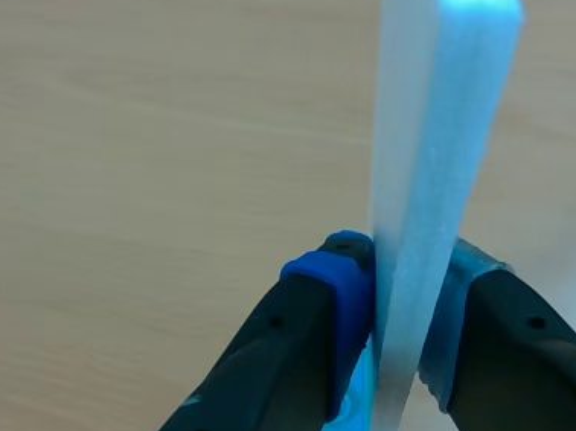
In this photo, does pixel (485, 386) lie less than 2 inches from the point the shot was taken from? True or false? false
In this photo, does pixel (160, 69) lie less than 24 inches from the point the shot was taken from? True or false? true
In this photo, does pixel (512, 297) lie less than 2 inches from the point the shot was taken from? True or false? false
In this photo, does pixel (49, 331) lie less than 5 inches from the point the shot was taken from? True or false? false
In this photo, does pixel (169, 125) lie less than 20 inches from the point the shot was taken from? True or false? true
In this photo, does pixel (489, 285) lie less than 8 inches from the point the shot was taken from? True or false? true
